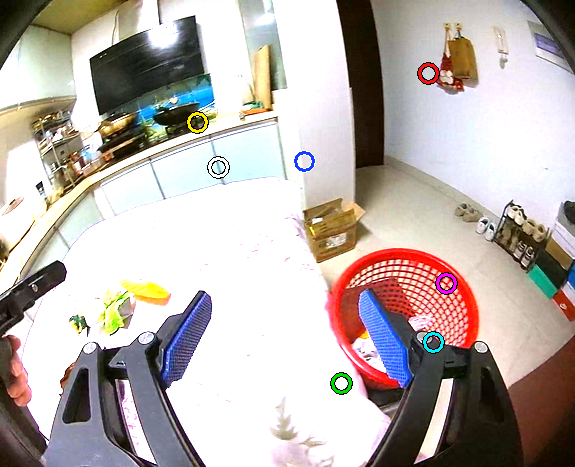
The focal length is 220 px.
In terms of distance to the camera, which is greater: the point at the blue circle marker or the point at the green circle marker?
point at the blue circle marker

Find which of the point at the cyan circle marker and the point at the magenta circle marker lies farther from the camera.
point at the magenta circle marker

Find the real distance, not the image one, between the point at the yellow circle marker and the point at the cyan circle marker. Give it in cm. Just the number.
152.5

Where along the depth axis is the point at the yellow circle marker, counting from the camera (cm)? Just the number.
121.7

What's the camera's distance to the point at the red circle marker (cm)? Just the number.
117.6

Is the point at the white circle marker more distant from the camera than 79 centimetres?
Yes

